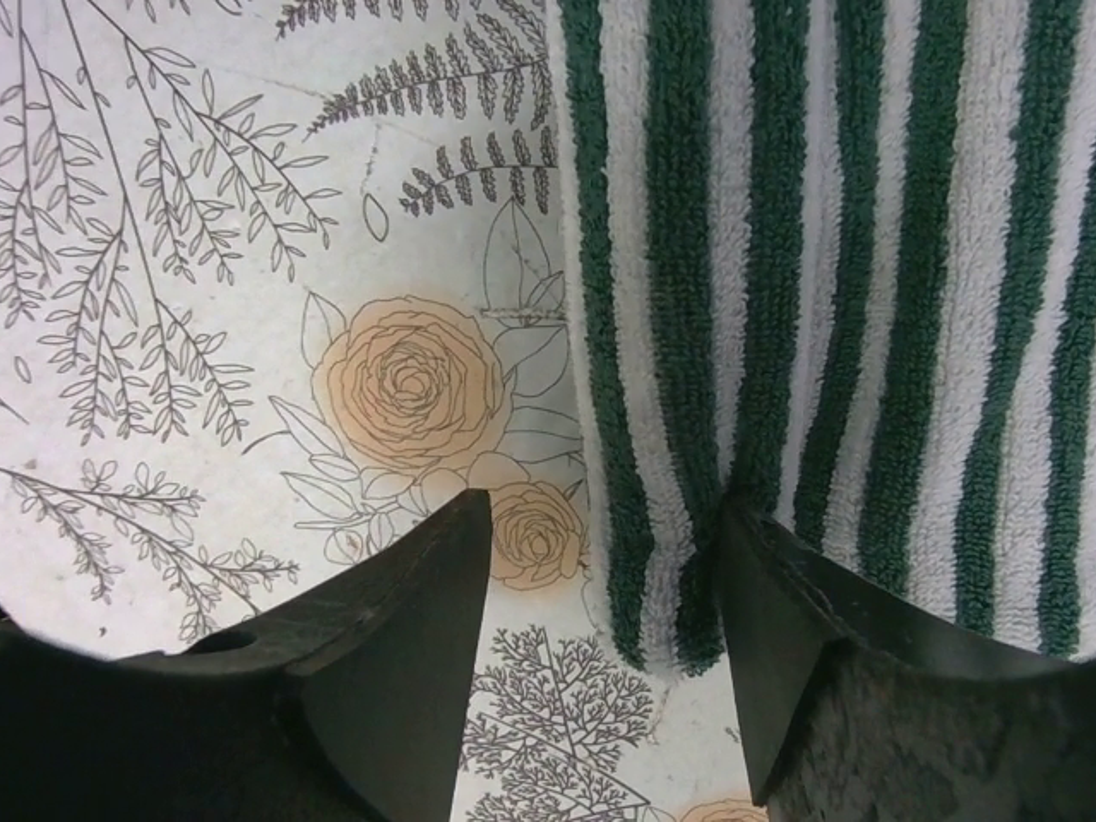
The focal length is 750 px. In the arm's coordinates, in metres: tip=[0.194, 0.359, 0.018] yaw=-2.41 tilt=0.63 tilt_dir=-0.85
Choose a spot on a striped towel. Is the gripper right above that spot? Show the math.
Striped towel: at (942, 218)
Spot straight below the gripper: (600, 506)
Gap right in the picture ≈ 0.060 m
Gap up in the picture ≈ 0.055 m
Picture right, in the arm's axes = (cos(yaw), sin(yaw)) = (cos(-2.41), sin(-2.41)) = (-0.744, -0.668)
Picture up, in the arm's axes = (-sin(yaw), cos(yaw)) = (0.668, -0.744)
Move = gap right × picture right + gap up × picture up = 0.060 × (-0.744, -0.668) + 0.055 × (0.668, -0.744) = (-0.008, -0.081) m
Target = tip + move = (0.194, 0.359) + (-0.008, -0.081) = (0.186, 0.278) m
Length of the move = √((-0.008)² + (-0.081)²) = 0.081 m
Lined up (within 0.02 m)? 0.081 ≥ 0.02, so no
